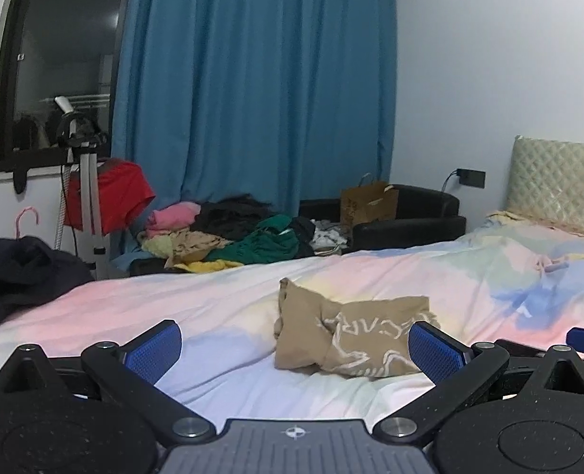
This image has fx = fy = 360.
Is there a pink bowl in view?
no
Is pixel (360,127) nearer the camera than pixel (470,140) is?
no
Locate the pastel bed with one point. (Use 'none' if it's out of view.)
(197,308)
